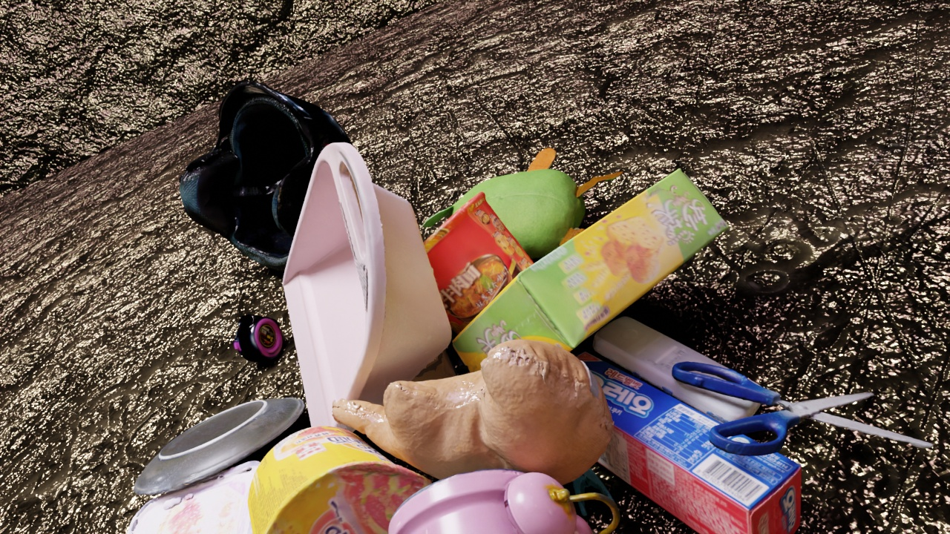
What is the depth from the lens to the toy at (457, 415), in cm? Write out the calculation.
Edge pixels: (332, 406), (611, 415)
Physical span across the view ≈ 20.9 cm
Span in the image = √((611 − 332)² + (415 − 406)²) = 279 px
Focal length ≈ 680 px
Distance = focal length × physical span / span in the image = 680 × 20.9 / 279 = 50.9 cm
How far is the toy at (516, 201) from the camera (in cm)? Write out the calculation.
Edge pixels: (423, 225), (621, 173)
Physical span across the view ≈ 25.0 cm
Span in the image = √((621 − 423)² + (225 − 173)²) = 205 px
Distance = focal length × physical span / span in the image = 680 × 25.0 / 205 = 82.9 cm
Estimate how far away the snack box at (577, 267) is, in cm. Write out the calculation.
Edge pixels: (469, 369), (700, 190)
Physical span across the view ≈ 25.5 cm
Span in the image = √((700 − 469)² + (369 − 190)²) = 292 px
Distance = focal length × physical span / span in the image = 680 × 25.5 / 292 = 59.4 cm
